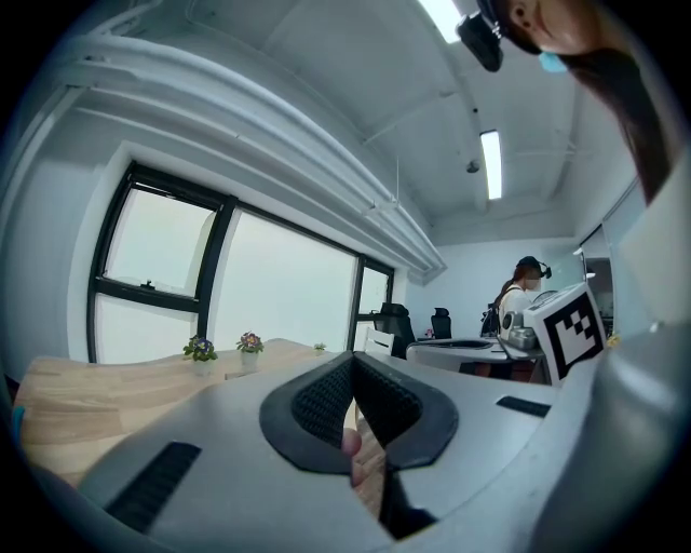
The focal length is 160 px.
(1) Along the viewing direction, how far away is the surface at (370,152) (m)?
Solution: About 1.946 meters from the camera.
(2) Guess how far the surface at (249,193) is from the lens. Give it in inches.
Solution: Close to 41.9 inches.
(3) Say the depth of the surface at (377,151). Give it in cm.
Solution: The depth is 204.7 centimeters.
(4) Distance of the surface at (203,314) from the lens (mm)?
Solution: Approximately 957 millimeters.
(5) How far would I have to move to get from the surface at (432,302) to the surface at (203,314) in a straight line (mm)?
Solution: It's about 3619 millimeters.
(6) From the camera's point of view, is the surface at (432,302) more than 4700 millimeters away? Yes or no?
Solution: no
